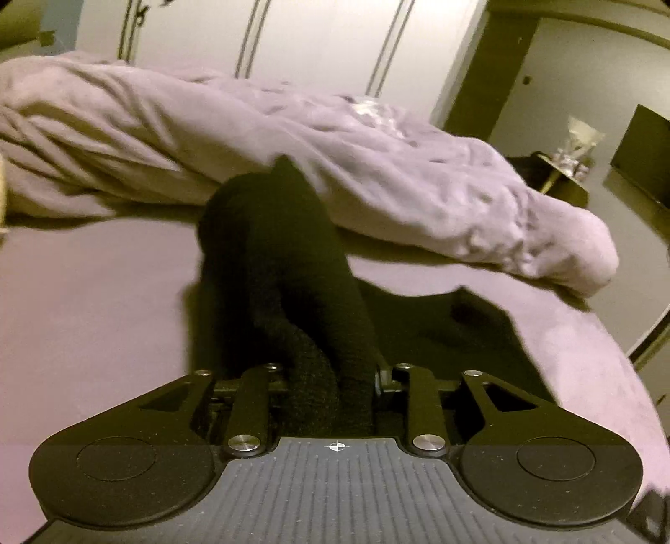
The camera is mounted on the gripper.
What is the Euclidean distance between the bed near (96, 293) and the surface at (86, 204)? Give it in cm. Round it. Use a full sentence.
The actual distance between the bed near (96, 293) and the surface at (86, 204) is close to 18 centimetres.
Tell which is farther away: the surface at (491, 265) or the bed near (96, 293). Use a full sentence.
Out of the surface at (491, 265) and the bed near (96, 293), the one further from the camera is the surface at (491, 265).
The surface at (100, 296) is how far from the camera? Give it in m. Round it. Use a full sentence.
From the lens, the surface at (100, 296) is about 0.29 metres away.
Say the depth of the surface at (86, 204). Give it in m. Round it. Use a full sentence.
Seen from the camera, the surface at (86, 204) lies at a depth of 0.35 metres.
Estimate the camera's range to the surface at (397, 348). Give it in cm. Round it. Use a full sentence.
The camera is separated from the surface at (397, 348) by 35 centimetres.
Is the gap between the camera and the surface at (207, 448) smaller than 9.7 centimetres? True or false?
true
